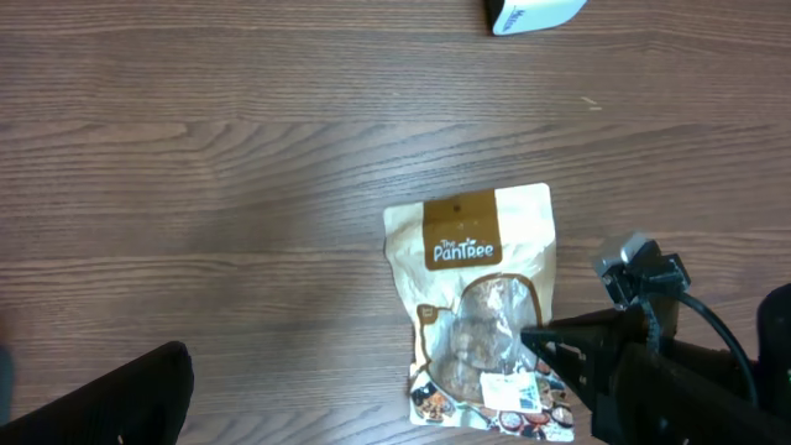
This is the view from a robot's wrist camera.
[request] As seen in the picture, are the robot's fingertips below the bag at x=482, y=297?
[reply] Yes.
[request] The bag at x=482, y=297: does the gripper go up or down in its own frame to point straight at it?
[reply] Move down.
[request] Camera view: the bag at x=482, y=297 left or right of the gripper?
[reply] Right for the bag at x=482, y=297.
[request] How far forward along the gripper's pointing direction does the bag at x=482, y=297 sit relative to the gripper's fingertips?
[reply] Something like 23.5 cm.
